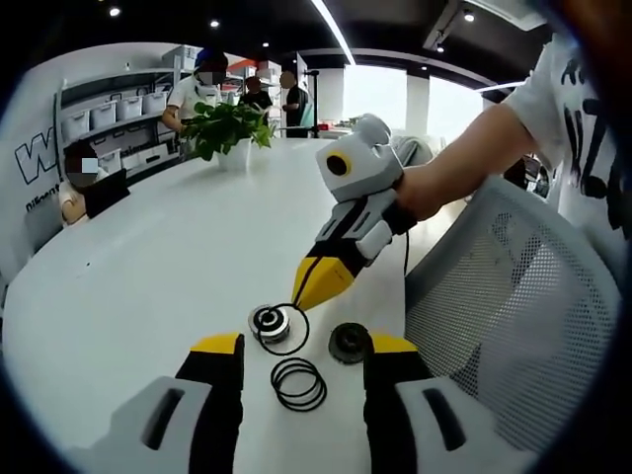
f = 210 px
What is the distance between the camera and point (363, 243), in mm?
161 mm
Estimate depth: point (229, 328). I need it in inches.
8.1 in
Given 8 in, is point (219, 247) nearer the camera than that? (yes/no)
no
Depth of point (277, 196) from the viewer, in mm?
519 mm
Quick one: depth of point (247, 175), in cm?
69.7 cm
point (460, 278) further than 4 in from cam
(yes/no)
yes
